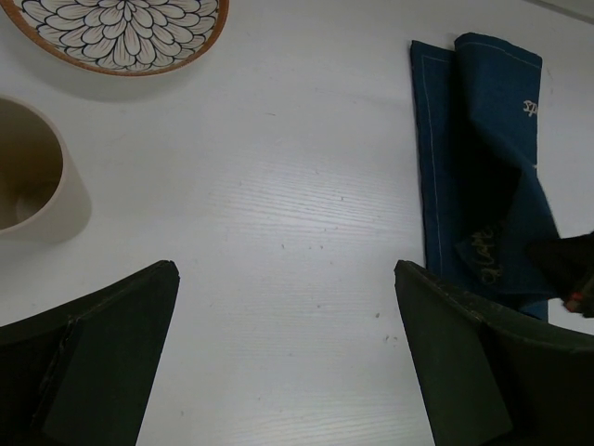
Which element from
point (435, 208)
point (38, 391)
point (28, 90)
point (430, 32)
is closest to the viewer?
point (38, 391)

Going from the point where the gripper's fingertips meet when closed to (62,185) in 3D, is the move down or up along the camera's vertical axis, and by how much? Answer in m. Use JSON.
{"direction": "up", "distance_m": 0.042}

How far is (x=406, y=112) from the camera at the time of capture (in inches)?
18.15

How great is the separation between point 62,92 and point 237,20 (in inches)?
7.87

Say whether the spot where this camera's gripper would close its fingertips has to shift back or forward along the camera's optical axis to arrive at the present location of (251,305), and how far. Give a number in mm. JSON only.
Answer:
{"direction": "forward", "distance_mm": 214}

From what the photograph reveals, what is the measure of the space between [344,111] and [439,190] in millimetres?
154

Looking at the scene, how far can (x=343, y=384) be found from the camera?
1.245 feet

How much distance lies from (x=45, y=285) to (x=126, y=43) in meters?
0.25

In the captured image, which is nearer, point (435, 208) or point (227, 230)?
point (227, 230)

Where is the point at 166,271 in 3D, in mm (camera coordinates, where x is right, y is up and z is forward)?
(-50, -16, 137)

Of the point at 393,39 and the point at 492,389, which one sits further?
the point at 393,39

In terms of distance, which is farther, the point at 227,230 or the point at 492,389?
the point at 227,230

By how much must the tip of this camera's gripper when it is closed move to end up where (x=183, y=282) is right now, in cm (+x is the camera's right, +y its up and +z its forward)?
(-10.6, -3.6, 19.9)

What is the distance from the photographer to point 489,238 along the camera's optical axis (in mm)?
445

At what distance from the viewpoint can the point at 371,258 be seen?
0.41m

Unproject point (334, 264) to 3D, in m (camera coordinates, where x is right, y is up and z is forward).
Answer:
(0.038, -0.039, 0.398)

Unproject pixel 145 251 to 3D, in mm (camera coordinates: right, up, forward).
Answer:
(-146, -22, 342)

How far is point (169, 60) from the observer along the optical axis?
36.9 cm

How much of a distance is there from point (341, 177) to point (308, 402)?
24.3 centimetres

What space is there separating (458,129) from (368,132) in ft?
0.43

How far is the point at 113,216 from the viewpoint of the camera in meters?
0.34

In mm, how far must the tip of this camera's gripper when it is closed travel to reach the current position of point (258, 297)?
227

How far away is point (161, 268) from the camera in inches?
5.25

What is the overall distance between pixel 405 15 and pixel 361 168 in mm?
237

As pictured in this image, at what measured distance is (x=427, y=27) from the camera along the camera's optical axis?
1.629 feet

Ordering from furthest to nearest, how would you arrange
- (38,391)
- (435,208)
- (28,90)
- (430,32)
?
(430,32)
(435,208)
(28,90)
(38,391)

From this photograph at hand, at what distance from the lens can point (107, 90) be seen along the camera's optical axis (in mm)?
355
